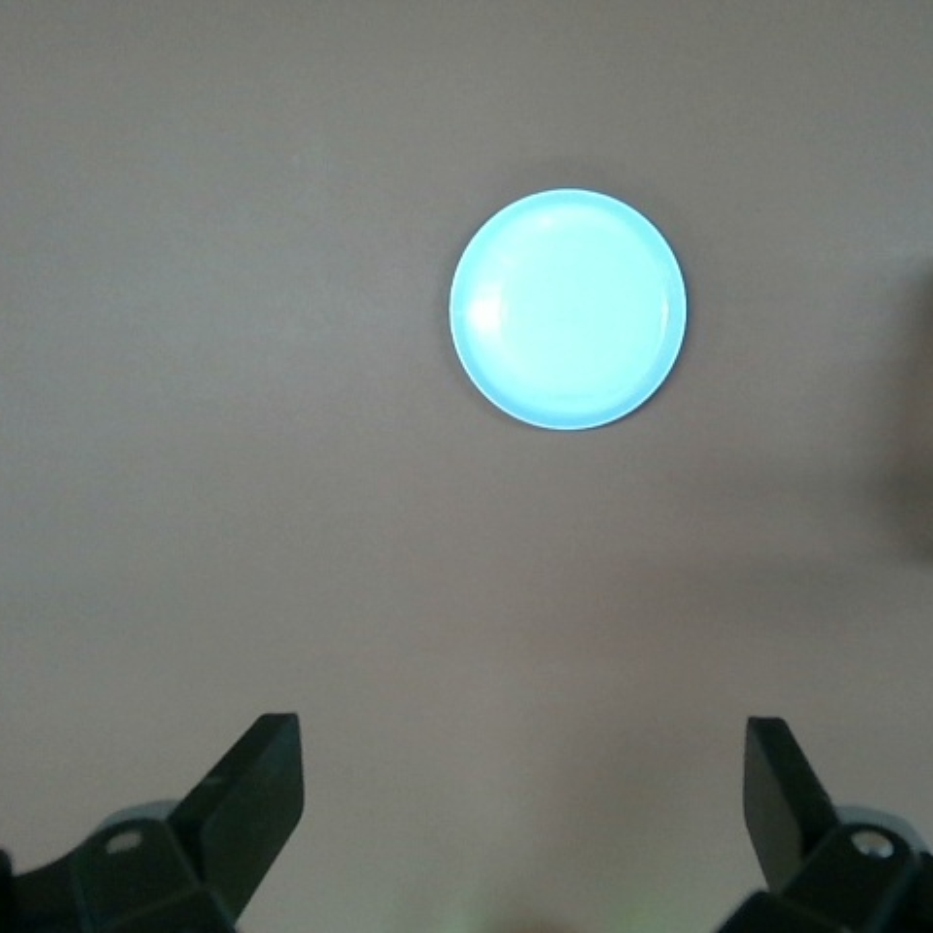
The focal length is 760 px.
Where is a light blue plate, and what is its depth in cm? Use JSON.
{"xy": [570, 286], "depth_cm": 60.1}
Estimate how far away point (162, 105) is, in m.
0.588
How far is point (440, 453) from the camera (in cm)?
62.4
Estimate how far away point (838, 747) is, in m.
0.656
